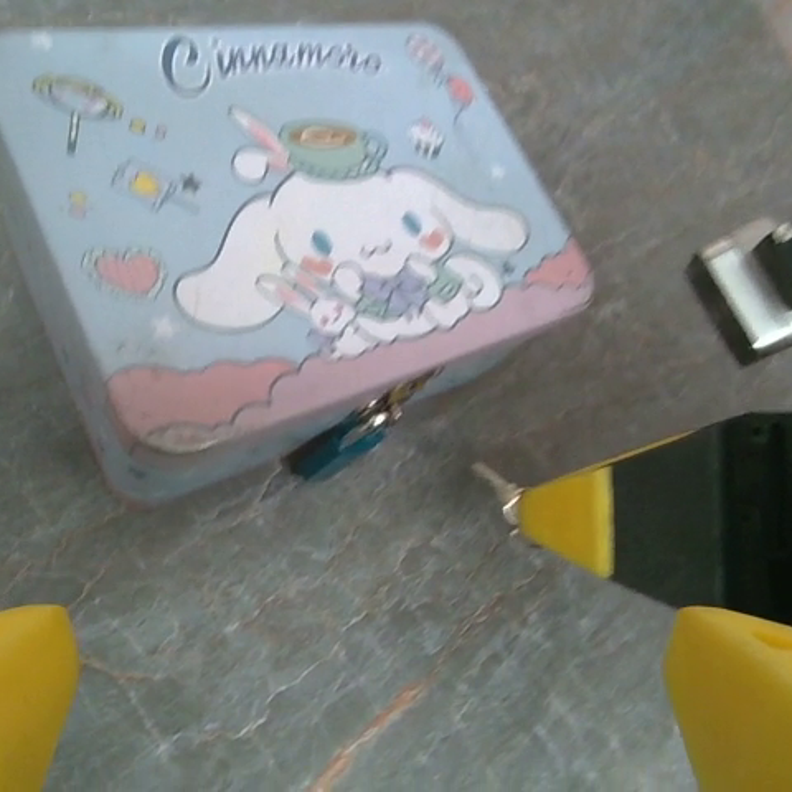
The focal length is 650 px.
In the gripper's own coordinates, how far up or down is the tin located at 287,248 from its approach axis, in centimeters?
2.9 centimeters up
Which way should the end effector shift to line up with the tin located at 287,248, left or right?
Left
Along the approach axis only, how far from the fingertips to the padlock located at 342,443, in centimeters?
12.2 centimeters
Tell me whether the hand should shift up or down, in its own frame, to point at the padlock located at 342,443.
Down
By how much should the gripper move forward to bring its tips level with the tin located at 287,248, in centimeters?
11.7 centimeters
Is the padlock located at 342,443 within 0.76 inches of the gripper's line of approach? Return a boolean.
False
